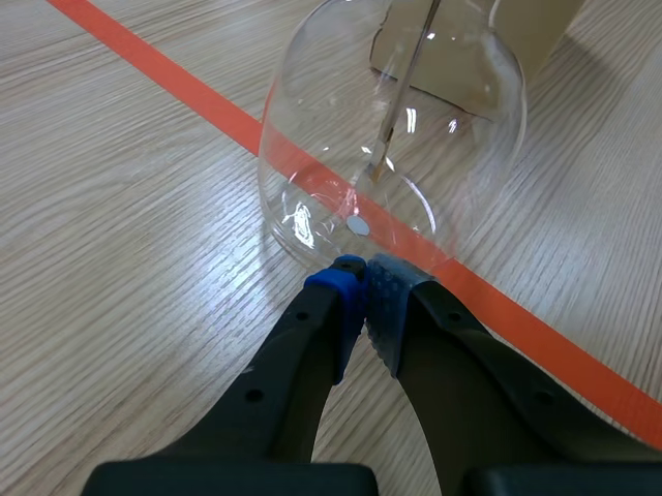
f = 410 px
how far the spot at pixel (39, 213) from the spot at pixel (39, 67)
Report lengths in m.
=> ~0.105m
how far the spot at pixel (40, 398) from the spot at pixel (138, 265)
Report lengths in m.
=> ~0.057m
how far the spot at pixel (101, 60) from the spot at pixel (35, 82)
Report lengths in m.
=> ~0.037m
